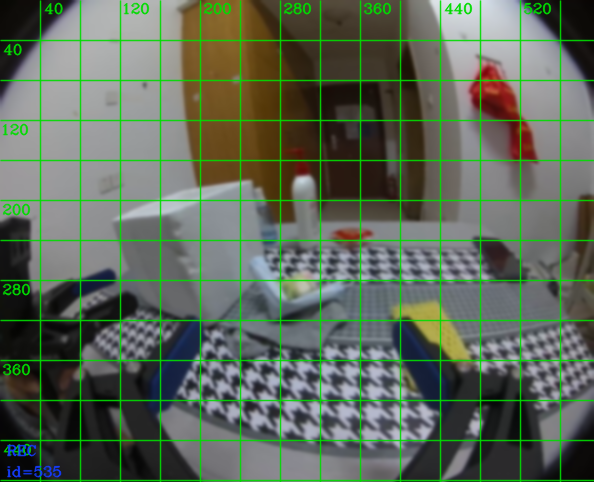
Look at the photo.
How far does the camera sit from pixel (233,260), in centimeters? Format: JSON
{"answer_cm": 31.7}
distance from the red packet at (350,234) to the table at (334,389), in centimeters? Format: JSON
{"answer_cm": 31.7}
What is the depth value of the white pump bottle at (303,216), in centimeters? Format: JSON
{"answer_cm": 43.1}
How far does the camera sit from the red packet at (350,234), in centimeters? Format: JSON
{"answer_cm": 44.6}
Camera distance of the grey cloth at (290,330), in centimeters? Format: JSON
{"answer_cm": 25.3}
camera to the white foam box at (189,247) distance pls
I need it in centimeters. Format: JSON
{"answer_cm": 23.7}
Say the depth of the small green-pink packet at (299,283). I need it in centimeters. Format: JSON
{"answer_cm": 28.0}
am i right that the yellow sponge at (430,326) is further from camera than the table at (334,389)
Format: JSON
{"answer": true}
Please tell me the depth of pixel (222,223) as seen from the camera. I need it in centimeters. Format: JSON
{"answer_cm": 28.9}
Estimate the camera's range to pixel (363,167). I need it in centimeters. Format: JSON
{"answer_cm": 357.7}
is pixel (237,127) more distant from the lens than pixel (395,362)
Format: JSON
{"answer": true}
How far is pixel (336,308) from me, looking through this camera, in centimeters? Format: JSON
{"answer_cm": 26.7}
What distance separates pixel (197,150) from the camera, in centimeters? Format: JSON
{"answer_cm": 150.9}
